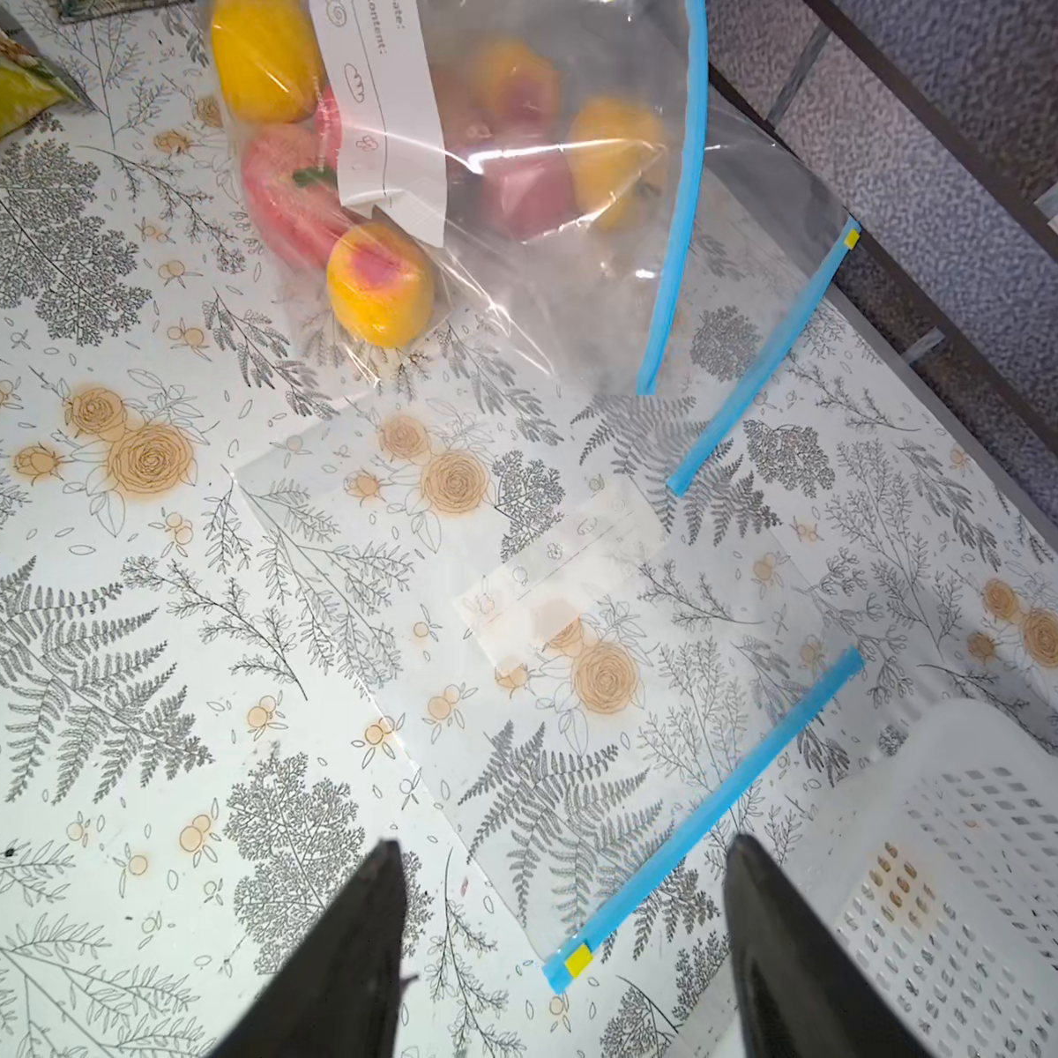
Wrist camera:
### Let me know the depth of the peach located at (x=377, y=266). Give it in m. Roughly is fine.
It's 0.33m away.

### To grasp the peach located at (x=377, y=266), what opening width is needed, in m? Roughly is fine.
Maybe 0.06m.

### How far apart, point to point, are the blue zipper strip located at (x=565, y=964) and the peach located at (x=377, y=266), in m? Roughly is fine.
It comes to 0.37m.

